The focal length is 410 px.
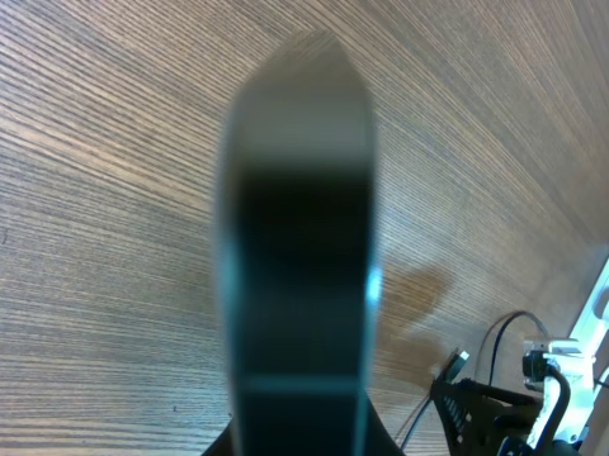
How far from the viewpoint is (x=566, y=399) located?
0.960 feet

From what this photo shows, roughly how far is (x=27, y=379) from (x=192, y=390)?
3.35 inches

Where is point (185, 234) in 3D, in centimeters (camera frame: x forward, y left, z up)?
(21.5, 6.2, -0.4)

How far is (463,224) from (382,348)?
0.125 metres

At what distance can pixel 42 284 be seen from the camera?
184 millimetres

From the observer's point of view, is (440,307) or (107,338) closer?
(107,338)

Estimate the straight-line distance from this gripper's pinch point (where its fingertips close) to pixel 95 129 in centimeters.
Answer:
14.6

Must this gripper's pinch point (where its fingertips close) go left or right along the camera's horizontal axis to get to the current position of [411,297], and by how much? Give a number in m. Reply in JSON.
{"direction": "right", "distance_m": 0.087}

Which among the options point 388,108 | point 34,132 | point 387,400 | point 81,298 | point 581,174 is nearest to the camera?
point 34,132

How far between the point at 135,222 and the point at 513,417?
0.972 feet

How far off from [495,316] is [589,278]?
0.710 ft

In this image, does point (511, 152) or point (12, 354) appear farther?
point (511, 152)

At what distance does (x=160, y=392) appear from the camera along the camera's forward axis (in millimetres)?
231

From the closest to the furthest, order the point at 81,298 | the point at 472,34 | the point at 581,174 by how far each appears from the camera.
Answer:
the point at 81,298
the point at 472,34
the point at 581,174

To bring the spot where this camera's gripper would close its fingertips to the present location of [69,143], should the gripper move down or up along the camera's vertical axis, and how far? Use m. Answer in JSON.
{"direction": "up", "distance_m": 0.070}

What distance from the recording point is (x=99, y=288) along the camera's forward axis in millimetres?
198

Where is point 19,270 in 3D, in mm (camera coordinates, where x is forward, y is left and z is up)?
(178, 123, -18)

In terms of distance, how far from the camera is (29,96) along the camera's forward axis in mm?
164

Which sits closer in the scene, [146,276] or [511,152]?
[146,276]

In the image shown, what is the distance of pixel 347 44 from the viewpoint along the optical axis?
0.780 feet

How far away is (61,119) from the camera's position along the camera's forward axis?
0.171 m

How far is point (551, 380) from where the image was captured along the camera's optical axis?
29.4 centimetres

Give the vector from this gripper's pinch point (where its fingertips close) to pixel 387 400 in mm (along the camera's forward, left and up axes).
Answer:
(260, -72, -117)

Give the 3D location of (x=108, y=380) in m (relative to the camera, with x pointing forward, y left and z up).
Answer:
(0.213, 0.101, -0.079)

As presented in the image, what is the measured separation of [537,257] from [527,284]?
31mm

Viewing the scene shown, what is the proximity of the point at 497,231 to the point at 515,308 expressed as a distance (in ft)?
0.380

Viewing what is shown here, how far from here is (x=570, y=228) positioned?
0.465 m
